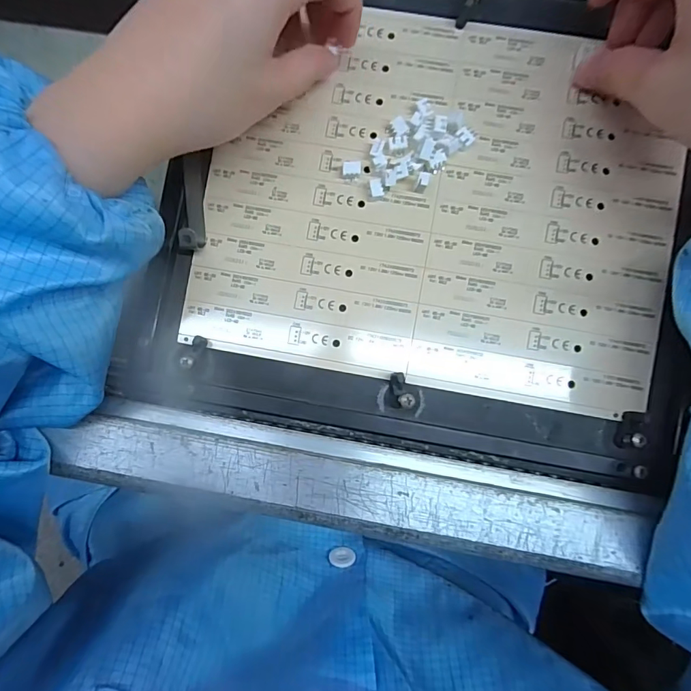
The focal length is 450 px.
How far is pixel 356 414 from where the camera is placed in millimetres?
252

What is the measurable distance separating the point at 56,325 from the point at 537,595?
1.760 ft

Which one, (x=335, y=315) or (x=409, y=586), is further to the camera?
(x=409, y=586)

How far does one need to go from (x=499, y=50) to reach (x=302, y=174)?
0.13 metres

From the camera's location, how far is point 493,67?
0.28 m

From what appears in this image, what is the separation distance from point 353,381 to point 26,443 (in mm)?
180

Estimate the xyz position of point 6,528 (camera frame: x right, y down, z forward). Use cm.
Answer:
(-19.3, 10.4, 22.3)

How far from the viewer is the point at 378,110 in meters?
0.27

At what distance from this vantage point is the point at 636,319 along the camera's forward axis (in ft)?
0.89

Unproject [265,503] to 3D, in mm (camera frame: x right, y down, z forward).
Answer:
(-44, 86, 230)

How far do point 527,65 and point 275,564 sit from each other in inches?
13.76

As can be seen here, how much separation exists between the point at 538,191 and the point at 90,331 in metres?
0.25

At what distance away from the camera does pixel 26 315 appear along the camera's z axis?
169mm

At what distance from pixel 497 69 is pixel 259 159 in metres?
0.14

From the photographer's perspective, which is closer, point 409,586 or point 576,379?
point 576,379

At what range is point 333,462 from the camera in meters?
0.24

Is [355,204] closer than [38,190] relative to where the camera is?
No

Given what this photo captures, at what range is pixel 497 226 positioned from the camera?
269 millimetres

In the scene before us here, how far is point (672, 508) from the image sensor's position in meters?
0.23

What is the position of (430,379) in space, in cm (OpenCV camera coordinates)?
(4.5, 2.0, 25.7)

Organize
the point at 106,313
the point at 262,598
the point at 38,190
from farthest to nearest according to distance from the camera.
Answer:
1. the point at 262,598
2. the point at 106,313
3. the point at 38,190

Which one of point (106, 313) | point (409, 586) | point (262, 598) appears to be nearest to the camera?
point (106, 313)

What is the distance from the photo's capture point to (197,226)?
248mm
